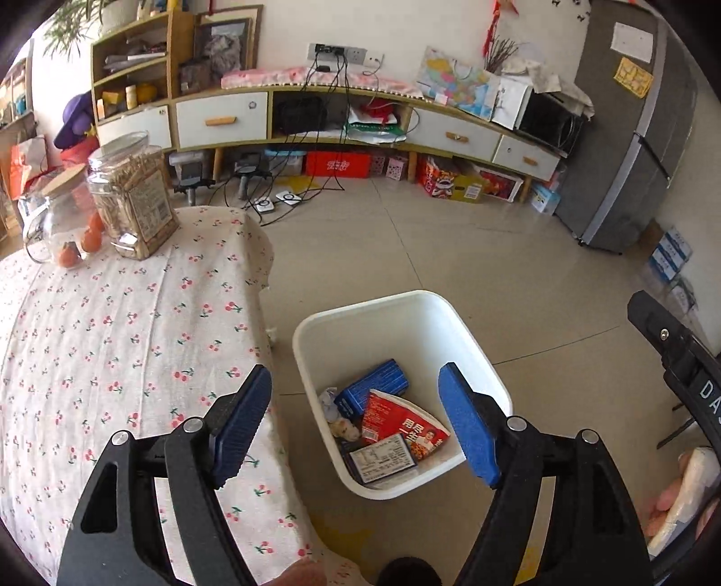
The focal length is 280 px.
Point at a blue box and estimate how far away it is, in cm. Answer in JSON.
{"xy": [389, 379], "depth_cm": 46.6}
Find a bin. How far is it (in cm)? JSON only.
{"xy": [417, 328], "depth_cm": 41.5}
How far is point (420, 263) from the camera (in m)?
0.844
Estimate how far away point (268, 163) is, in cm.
100.8
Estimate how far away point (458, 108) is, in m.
1.042
